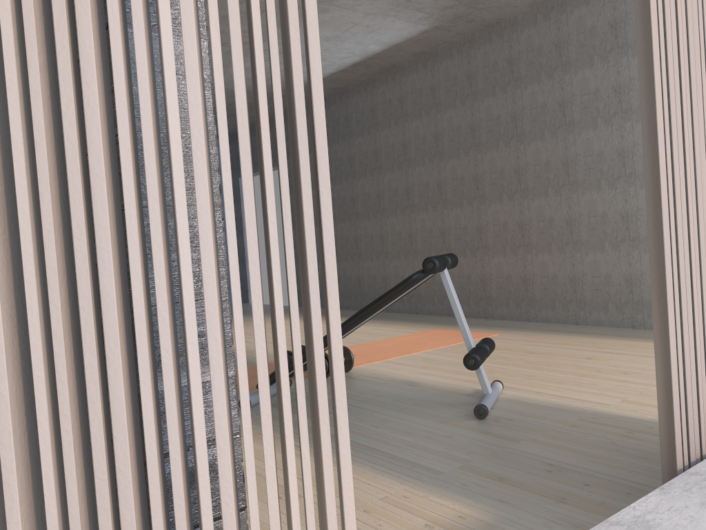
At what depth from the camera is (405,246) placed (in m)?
6.91

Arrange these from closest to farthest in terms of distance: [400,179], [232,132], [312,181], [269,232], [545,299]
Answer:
[269,232] < [545,299] < [400,179] < [312,181] < [232,132]

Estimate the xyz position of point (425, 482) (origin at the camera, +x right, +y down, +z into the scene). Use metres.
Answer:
(0.25, 0.75, 2.10)

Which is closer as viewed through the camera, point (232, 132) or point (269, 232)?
point (269, 232)

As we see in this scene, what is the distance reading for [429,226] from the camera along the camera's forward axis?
657 centimetres

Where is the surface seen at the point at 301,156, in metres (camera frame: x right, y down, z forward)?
(-0.07, -0.14, 0.81)

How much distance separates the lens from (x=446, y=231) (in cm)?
638

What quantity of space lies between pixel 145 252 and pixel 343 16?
4930 mm

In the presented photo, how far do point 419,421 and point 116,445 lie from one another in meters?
2.28

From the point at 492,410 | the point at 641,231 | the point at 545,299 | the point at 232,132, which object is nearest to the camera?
the point at 492,410

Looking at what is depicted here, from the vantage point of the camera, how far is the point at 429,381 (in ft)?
11.8

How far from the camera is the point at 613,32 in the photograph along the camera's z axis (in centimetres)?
478

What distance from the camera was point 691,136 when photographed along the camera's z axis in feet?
4.89

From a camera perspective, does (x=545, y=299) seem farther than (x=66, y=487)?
Yes

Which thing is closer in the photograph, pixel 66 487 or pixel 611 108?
pixel 66 487

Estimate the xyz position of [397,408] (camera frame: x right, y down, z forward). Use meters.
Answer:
(0.22, 0.72, 3.04)

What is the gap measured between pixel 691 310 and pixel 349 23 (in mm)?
4568

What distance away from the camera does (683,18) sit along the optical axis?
148 cm

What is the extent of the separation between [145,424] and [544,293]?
5182 millimetres

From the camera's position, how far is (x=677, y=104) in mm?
1454

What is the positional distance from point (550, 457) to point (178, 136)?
1.99 m

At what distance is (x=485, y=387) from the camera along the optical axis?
9.70 ft

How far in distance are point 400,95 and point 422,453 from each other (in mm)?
5103
